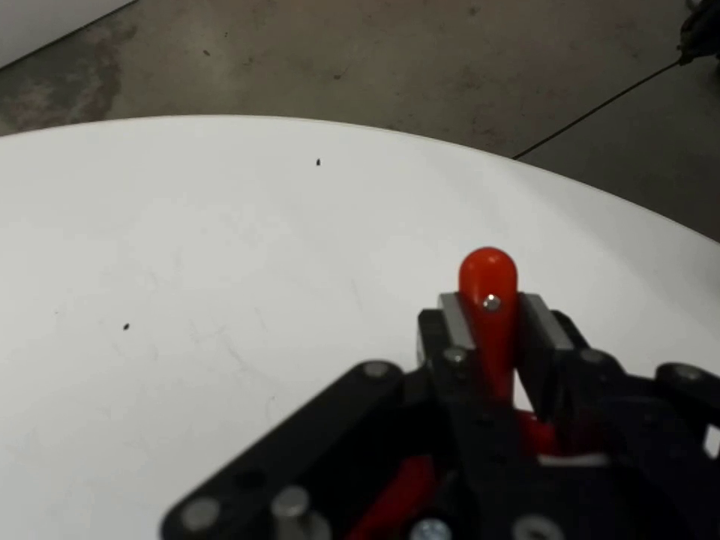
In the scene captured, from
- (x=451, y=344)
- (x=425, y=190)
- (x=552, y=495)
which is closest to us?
(x=552, y=495)

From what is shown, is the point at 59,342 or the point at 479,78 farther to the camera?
the point at 479,78

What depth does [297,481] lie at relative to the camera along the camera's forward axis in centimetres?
9.1

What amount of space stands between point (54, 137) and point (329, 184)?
0.154 meters

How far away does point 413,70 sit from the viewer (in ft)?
4.233

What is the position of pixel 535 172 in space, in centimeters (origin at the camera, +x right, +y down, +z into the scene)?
(9.0, -5.0, 27.7)

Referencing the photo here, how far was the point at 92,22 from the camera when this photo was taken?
55.96 inches

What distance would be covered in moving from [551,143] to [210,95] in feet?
2.568

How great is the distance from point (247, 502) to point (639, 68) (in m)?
1.440

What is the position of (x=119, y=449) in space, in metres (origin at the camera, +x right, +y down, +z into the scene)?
(-0.100, 0.075, 0.235)

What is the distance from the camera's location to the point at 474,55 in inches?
51.24

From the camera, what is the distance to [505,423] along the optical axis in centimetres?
9.7

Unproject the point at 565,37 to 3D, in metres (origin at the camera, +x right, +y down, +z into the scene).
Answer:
(0.499, -0.563, 1.313)

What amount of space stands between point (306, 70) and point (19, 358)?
117.2 cm

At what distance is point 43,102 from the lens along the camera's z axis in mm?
1320

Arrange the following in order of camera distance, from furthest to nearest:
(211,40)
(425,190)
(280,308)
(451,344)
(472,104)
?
(211,40) → (472,104) → (425,190) → (280,308) → (451,344)

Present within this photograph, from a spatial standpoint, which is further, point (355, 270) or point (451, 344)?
point (355, 270)

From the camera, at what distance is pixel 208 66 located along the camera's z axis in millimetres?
1335

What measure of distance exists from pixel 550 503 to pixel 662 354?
7.40 inches

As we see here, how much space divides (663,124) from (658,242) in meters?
1.119

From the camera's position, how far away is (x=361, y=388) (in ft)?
0.378

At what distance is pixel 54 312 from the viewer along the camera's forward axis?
0.866 ft

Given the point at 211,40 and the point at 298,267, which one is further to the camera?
the point at 211,40
